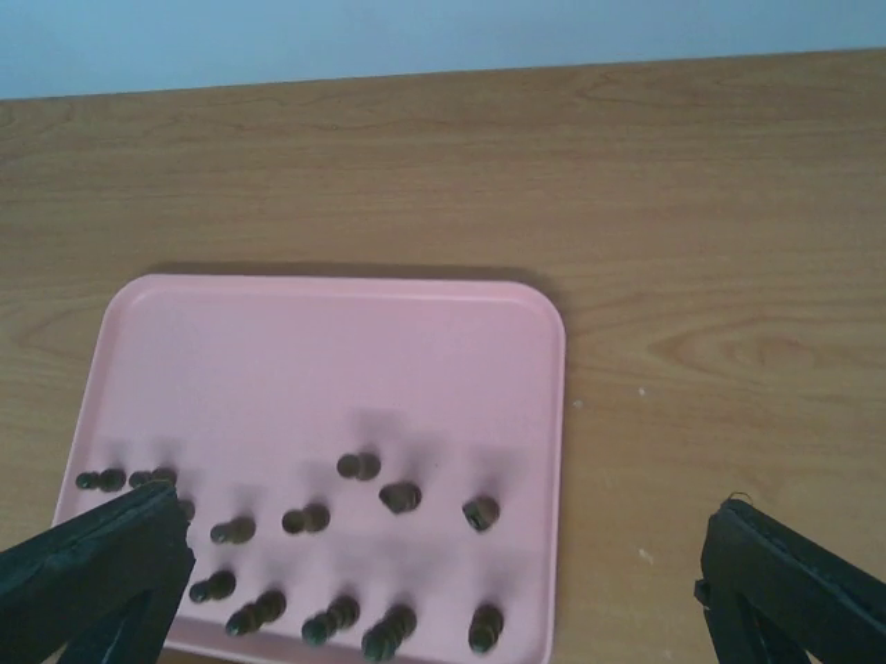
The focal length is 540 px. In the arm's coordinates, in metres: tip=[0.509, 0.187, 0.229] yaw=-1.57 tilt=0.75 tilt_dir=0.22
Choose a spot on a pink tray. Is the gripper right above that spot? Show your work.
Pink tray: at (241, 381)
Where the gripper would land: (527, 498)
Gap right in the picture ≈ -0.177 m
Gap up in the picture ≈ 0.069 m
Picture right, in the arm's axes = (cos(yaw), sin(yaw)) = (cos(-1.57), sin(-1.57)) = (0.001, -1.000)
Picture up, in the arm's axes = (-sin(yaw), cos(yaw)) = (1.000, 0.001)
Move = gap right · picture right + gap up · picture up = -0.177 · (0.001, -1.000) + 0.069 · (1.000, 0.001) = (0.069, 0.177) m
Goal = tip + move = (0.509, 0.187) + (0.069, 0.177) = (0.578, 0.364) m
Length of the move = √(0.069² + 0.177²) = 0.190 m
Lined up (within 0.02 m)? 0.190 ≥ 0.02, so no
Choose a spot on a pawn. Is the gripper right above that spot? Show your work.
Pawn: at (269, 607)
Where the gripper would land: (527, 498)
Gap right in the picture ≈ -0.140 m
Gap up in the picture ≈ -0.060 m
Picture right, in the arm's axes = (cos(yaw), sin(yaw)) = (cos(-1.57), sin(-1.57)) = (0.001, -1.000)
Picture up, in the arm's axes = (-sin(yaw), cos(yaw)) = (1.000, 0.001)
Move = gap right · picture right + gap up · picture up = -0.140 · (0.001, -1.000) + (-0.060) · (1.000, 0.001) = (-0.060, 0.140) m
Goal = tip + move = (0.509, 0.187) + (-0.060, 0.140) = (0.449, 0.327) m
Length of the move = √((-0.060)² + 0.140²) = 0.152 m
Lined up (within 0.02 m)? 0.152 ≥ 0.02, so no
